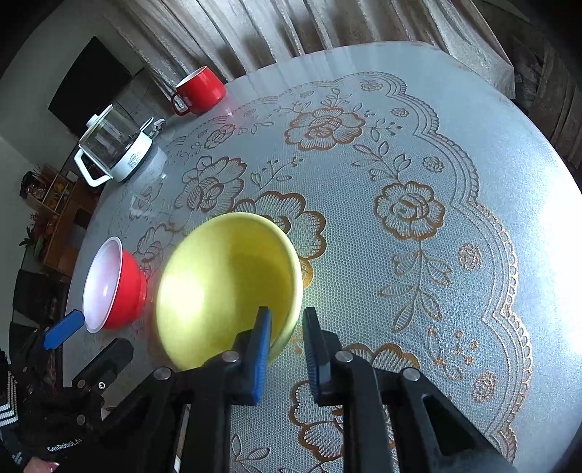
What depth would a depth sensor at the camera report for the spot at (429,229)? ~139 millimetres
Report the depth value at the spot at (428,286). ~126 millimetres
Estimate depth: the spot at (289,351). ~144 millimetres
